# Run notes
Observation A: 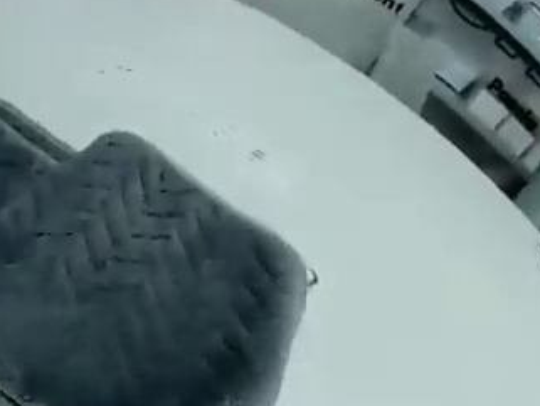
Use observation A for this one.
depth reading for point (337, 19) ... 226.4 centimeters
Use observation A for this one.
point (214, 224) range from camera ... 22.2 centimeters
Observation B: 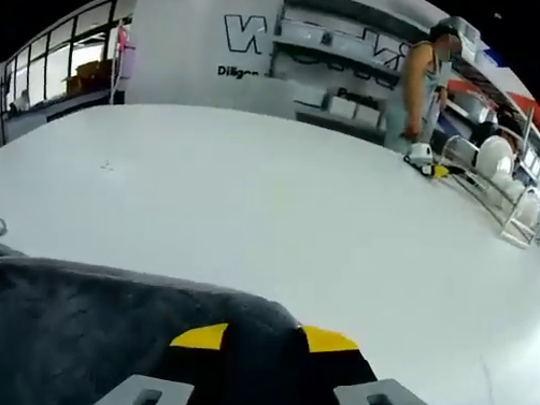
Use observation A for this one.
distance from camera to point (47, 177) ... 18.8 centimeters
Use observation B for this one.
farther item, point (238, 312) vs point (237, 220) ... Point (237, 220)
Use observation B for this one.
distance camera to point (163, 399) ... 4.5 centimeters
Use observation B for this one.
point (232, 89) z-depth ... 225.0 centimeters
